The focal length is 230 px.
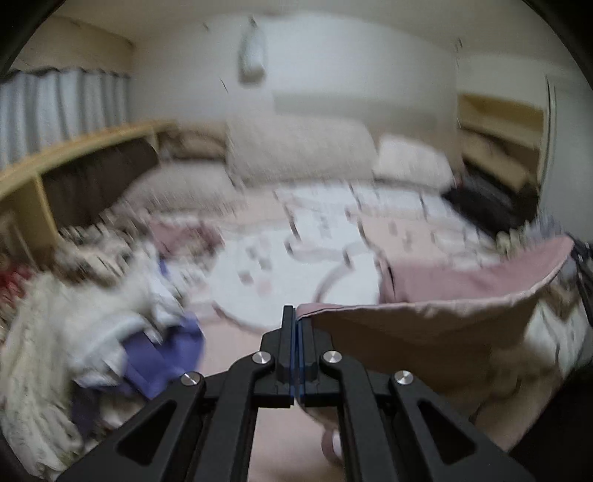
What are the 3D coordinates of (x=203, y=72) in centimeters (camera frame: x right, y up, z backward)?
(-50.8, 101.3, -89.2)

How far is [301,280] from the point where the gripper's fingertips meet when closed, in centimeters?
28.2

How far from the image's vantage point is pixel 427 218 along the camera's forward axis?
0.624m

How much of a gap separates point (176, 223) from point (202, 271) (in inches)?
9.42

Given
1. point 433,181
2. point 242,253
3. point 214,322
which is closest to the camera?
point 214,322

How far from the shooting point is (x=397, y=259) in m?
0.451

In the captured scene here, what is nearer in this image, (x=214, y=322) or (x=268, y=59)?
(x=214, y=322)

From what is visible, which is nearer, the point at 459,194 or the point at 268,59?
the point at 459,194

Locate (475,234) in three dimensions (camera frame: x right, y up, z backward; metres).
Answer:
(0.566, 0.060, -0.543)

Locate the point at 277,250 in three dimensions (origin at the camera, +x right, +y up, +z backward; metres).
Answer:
(-0.037, 0.006, -0.500)

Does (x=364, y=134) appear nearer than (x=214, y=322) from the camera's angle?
No

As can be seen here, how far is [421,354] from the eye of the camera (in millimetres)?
112

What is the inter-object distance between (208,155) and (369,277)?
84.4 centimetres

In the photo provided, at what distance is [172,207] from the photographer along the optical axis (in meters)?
0.619

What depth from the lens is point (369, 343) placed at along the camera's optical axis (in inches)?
4.68

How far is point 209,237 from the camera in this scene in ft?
1.584

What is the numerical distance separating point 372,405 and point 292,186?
86.3cm

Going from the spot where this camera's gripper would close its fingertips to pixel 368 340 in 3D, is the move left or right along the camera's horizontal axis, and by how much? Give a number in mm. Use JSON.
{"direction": "right", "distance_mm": 43}

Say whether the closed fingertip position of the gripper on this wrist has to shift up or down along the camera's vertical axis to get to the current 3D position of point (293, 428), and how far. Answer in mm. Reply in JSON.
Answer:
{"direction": "down", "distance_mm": 149}

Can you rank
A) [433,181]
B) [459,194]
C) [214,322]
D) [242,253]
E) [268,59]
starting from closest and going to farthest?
1. [214,322]
2. [242,253]
3. [459,194]
4. [433,181]
5. [268,59]

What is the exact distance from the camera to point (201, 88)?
947 millimetres

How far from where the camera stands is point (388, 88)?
106.9 centimetres

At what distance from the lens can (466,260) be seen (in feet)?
1.423

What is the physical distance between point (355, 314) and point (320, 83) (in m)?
1.371

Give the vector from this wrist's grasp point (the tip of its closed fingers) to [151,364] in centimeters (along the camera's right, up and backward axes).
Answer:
(-16.2, -9.1, -6.7)

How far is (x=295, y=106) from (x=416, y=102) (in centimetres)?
84.4

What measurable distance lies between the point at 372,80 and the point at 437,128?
0.619 metres
